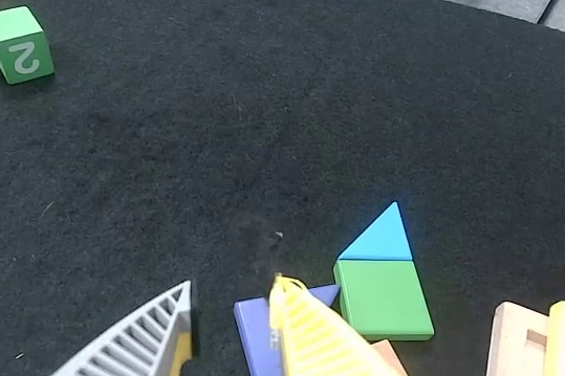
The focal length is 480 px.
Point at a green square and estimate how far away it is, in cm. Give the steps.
Position in the image: (383, 303)
Edges: (341, 300), (424, 300)
Size in pixels = 424 - 341 = 83 px
Physical size: about 3.5 cm
Depth = focal length * physical size / size in pixels = 480 * 3.5 / 83 = 20.2 cm
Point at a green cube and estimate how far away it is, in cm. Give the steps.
Position in the image: (15, 34)
Edges: (8, 10), (28, 80)
Size in pixels = sqrt((28 - 8)^2 + (80 - 10)^2) = 73 px
Physical size: about 4.0 cm
Depth = focal length * physical size / size in pixels = 480 * 4.0 / 73 = 26.3 cm
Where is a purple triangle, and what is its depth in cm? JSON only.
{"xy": [252, 313], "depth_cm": 18.9}
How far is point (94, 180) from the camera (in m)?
0.23
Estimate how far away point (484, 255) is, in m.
0.22
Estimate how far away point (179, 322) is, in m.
0.11
